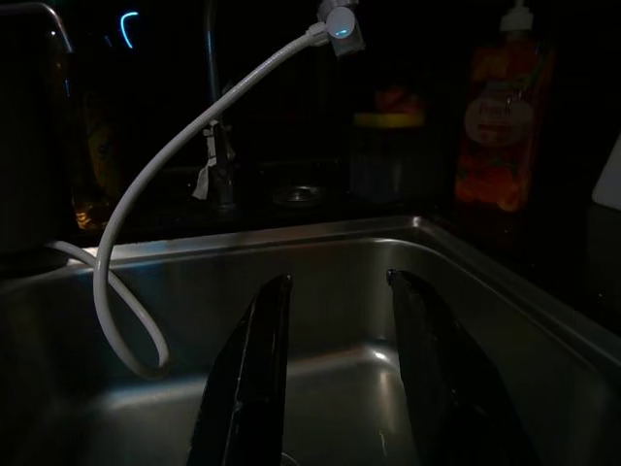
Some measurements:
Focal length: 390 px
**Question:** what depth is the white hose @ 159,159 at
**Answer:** ~375 mm

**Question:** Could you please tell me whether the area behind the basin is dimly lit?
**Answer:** Yes, it's very dark.

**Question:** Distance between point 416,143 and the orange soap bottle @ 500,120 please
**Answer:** ~109 mm

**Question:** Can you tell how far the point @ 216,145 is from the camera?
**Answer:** ~484 mm

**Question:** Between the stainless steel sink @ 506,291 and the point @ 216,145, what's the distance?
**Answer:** ~367 mm

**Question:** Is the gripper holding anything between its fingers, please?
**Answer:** No, it's empty.

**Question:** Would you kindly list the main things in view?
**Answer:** A metal sink, a white hose, a tap, an orange pump bottle, a jar with a yellow band and dark gripper fingers.

